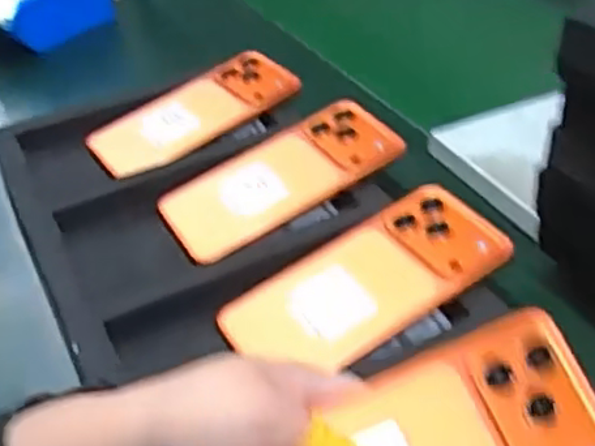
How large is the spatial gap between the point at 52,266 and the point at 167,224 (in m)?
0.083

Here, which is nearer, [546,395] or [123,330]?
[546,395]

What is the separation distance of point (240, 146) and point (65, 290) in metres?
0.175

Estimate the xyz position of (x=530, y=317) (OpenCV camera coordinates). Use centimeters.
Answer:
(10.1, 4.1, 35.1)

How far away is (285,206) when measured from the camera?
523mm

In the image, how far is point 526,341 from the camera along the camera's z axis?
34.4cm

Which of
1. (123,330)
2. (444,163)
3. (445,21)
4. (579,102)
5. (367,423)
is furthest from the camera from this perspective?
(445,21)

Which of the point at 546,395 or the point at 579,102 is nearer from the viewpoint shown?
the point at 546,395

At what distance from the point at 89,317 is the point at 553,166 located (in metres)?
0.272

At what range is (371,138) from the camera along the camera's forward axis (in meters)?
0.551

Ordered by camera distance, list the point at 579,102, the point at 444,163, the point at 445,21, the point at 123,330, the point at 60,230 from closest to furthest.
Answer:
the point at 579,102 < the point at 123,330 < the point at 60,230 < the point at 444,163 < the point at 445,21

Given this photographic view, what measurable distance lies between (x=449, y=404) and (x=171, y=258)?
0.237 meters

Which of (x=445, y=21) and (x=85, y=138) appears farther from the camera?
(x=445, y=21)

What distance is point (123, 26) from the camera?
835 millimetres

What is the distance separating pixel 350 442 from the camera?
31.7cm

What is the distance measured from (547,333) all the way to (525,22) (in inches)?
40.90

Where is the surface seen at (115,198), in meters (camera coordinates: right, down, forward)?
(-0.127, -0.017, 0.556)

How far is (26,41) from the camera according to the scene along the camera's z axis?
77.9 cm

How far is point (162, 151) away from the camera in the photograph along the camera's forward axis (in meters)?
0.587

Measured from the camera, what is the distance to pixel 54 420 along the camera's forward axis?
0.315m

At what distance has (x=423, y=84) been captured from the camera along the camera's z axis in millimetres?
1527

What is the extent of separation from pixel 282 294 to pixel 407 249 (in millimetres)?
78

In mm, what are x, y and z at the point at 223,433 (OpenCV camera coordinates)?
(-28, 79, 303)
